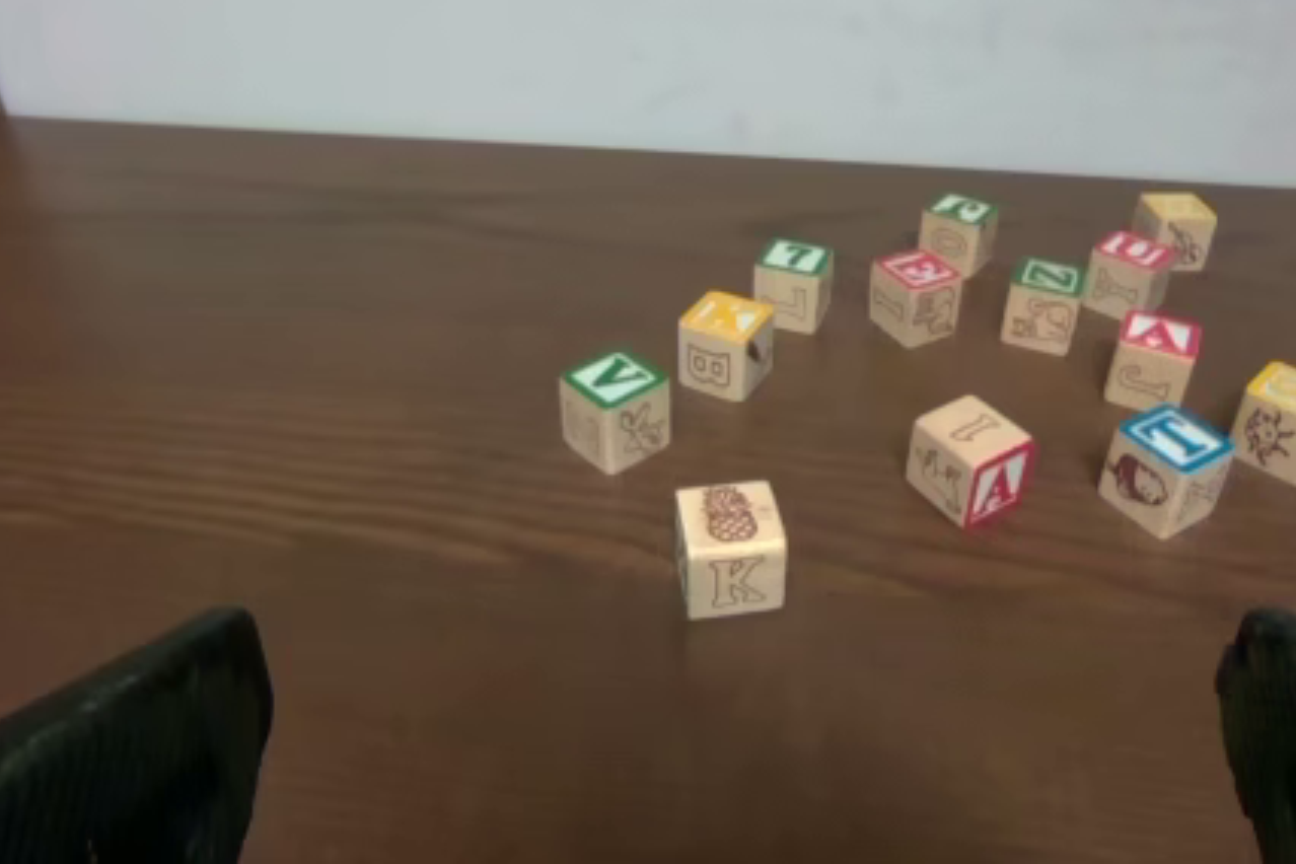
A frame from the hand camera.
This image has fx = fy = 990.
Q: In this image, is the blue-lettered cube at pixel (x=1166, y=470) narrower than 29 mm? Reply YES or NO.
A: NO
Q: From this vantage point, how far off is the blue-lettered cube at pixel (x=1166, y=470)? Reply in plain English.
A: Around 331 mm.
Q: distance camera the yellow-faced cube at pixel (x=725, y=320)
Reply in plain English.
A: It's 398 mm away.
